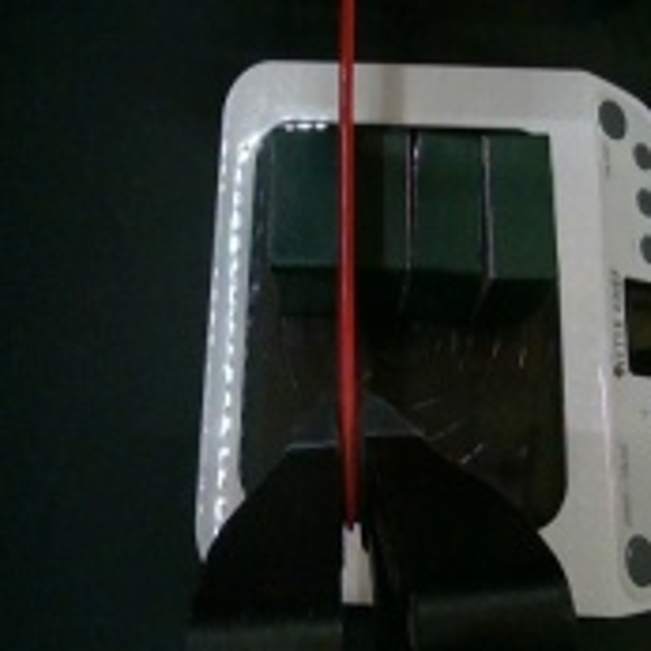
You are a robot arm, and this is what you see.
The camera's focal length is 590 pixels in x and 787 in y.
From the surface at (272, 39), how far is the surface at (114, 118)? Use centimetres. They're about 7.5 centimetres apart.
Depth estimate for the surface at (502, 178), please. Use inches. Close to 7.1 inches.
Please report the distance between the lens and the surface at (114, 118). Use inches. The depth is 10.4 inches.
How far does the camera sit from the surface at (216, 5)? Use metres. 0.273 metres.
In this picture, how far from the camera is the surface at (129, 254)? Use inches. That's 9.9 inches.
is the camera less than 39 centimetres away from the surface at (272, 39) Yep
